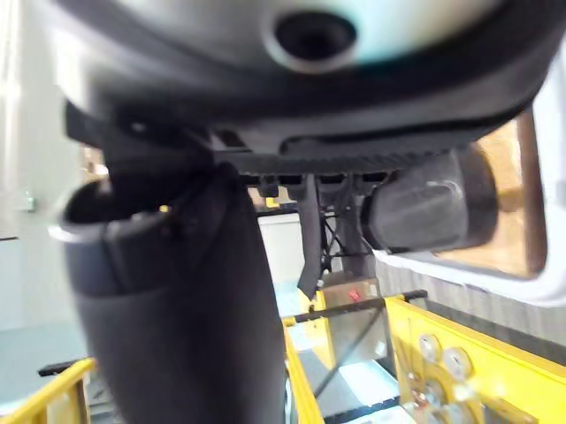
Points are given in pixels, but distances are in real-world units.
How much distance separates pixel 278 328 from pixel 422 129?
6.0cm

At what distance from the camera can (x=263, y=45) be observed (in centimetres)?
4.4

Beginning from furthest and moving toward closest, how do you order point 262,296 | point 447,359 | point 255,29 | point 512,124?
point 447,359
point 512,124
point 262,296
point 255,29

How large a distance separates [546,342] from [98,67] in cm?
99.0

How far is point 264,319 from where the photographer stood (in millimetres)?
65

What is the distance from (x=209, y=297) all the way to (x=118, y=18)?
0.163 feet

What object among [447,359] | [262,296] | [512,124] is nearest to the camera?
[262,296]

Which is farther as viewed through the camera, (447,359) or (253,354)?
(447,359)

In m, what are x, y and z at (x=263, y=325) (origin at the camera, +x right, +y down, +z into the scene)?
(-0.006, 0.026, 0.064)

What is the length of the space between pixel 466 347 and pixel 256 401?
3.137 ft

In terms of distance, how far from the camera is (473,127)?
60mm

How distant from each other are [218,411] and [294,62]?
0.232ft

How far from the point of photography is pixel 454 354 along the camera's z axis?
2.596 feet

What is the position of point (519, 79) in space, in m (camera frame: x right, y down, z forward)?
(0.044, -0.026, 0.051)

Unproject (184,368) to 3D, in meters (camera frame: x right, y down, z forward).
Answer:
(-0.020, 0.029, 0.051)

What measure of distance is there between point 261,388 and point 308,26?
7.6 cm

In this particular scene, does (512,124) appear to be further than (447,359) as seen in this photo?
No

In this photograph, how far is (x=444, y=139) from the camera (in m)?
0.06

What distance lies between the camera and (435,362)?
0.87 m

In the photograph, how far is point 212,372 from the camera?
5.5 cm

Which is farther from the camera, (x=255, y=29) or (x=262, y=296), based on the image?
(x=262, y=296)

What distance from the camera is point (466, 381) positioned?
773 millimetres

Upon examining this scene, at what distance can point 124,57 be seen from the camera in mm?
45
